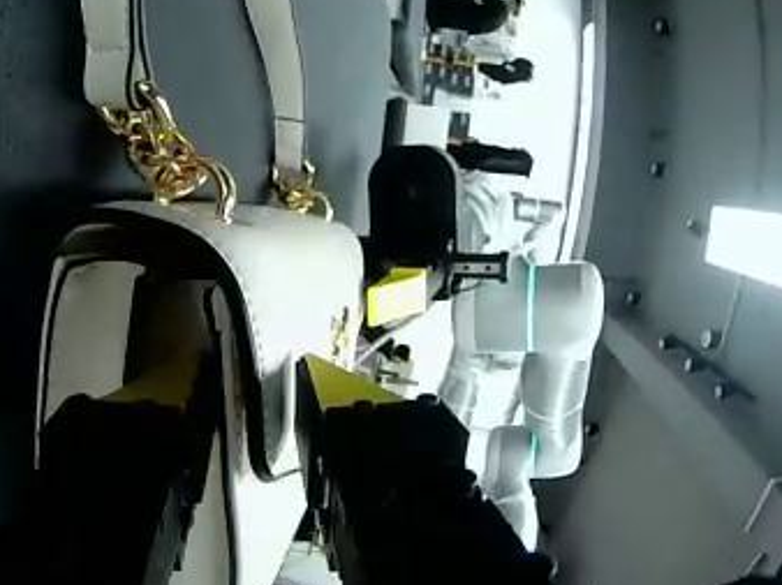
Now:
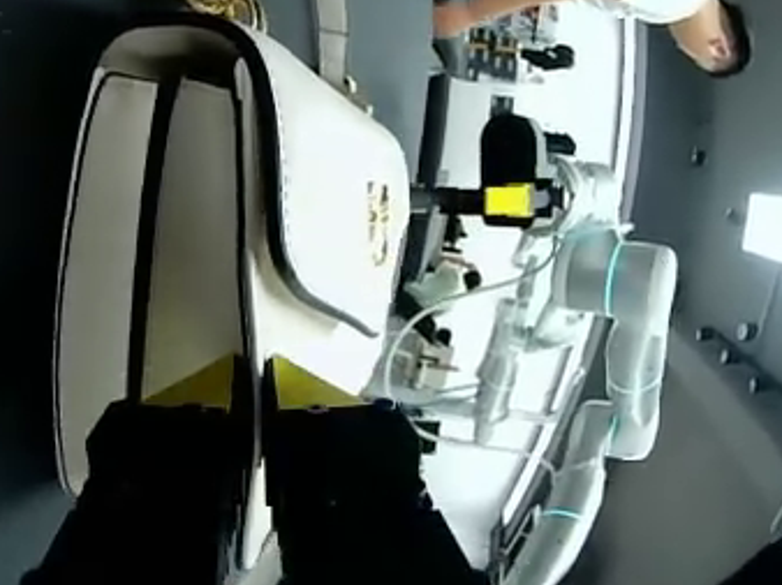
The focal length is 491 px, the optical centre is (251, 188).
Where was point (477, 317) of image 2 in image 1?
[436, 337]
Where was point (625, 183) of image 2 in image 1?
[583, 198]
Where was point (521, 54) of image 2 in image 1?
[479, 68]
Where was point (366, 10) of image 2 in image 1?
[327, 66]
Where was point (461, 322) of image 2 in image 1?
[420, 339]
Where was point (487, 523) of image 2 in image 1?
hidden
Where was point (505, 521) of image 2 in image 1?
hidden
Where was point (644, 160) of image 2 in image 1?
[603, 172]
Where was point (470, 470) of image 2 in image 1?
hidden
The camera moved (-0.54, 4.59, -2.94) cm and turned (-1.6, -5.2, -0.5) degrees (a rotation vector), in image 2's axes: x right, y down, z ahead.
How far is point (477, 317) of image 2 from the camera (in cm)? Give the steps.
In image 1: (436, 337)
Lens distortion: too large to triangulate
Estimated depth: about 412.5 cm
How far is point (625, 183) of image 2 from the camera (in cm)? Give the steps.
In image 1: (583, 198)
Lens distortion: too large to triangulate
Estimated depth: about 370.7 cm
